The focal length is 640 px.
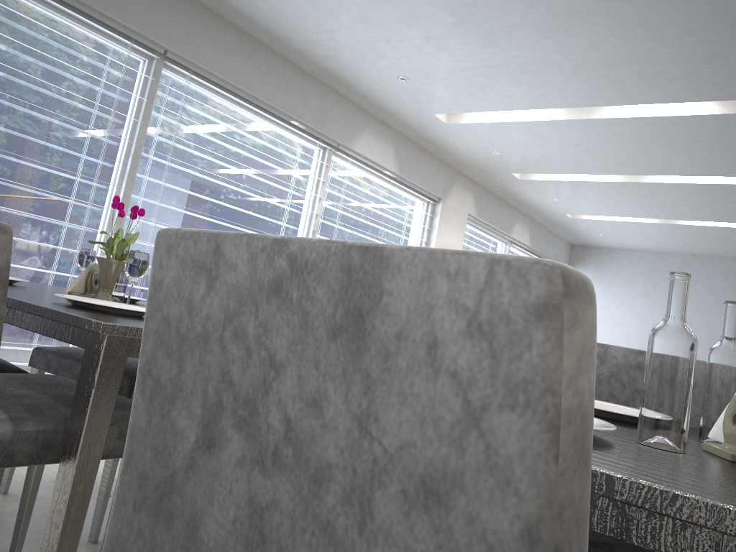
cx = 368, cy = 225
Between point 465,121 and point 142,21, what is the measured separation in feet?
9.01

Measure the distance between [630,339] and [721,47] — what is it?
6.79 meters

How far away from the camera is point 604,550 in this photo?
0.94 meters

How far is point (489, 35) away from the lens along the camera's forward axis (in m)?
3.79

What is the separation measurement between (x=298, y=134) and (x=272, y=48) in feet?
2.44

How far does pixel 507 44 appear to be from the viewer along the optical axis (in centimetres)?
386

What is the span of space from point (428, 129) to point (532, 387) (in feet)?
18.3

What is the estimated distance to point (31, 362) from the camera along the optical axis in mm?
1980

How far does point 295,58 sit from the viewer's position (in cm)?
469

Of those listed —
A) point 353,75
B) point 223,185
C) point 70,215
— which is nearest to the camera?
point 70,215

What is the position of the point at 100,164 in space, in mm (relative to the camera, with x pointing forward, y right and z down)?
(3651, -1538, -351)

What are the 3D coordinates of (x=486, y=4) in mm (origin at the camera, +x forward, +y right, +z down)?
(3449, 646, -1201)

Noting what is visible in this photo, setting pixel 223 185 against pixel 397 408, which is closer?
pixel 397 408

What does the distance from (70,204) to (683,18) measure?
345 centimetres

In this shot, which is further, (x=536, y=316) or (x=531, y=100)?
(x=531, y=100)

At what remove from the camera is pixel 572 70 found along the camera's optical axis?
13.3 ft

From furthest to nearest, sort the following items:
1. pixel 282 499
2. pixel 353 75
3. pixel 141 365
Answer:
pixel 353 75, pixel 141 365, pixel 282 499

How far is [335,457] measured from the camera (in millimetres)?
381

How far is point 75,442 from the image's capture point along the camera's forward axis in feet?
3.36

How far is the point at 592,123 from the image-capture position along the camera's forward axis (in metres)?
4.87

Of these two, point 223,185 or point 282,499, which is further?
point 223,185

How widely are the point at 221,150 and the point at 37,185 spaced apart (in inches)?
51.9

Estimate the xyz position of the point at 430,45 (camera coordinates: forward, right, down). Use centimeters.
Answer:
(407, 40, -116)
